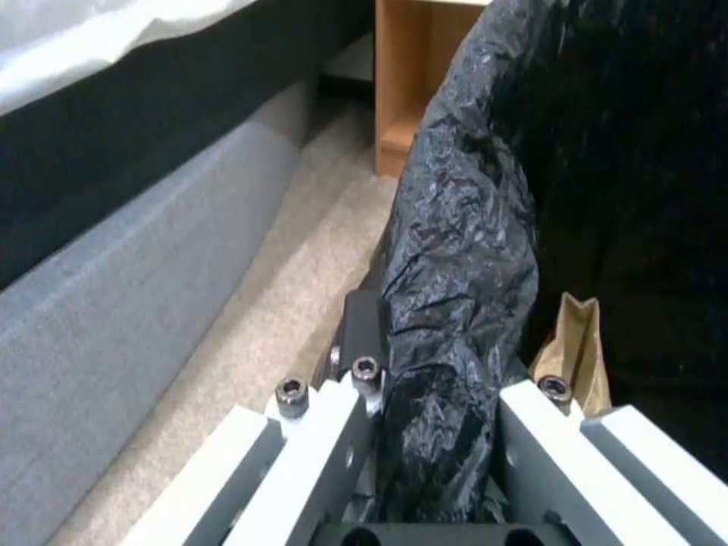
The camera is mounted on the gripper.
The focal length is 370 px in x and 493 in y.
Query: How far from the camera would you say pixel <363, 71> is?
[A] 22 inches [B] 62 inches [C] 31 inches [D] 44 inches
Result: [D]
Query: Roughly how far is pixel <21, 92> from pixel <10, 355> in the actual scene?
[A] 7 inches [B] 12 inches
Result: [A]
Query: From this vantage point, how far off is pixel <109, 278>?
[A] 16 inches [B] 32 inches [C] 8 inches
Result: [A]
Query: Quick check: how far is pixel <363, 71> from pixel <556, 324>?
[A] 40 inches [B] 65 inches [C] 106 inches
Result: [A]
